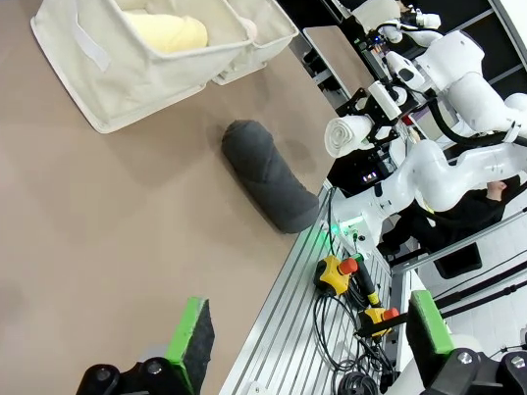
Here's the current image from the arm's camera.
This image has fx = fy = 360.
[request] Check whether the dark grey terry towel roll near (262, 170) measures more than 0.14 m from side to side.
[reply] No.
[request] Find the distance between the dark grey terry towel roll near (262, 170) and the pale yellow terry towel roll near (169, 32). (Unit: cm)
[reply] Approx. 26.1 cm.
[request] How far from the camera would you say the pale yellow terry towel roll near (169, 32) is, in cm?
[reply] Approx. 46.5 cm.
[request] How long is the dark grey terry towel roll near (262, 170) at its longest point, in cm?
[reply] Approx. 20.8 cm.
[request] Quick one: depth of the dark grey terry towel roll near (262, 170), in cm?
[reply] Approx. 55.1 cm.
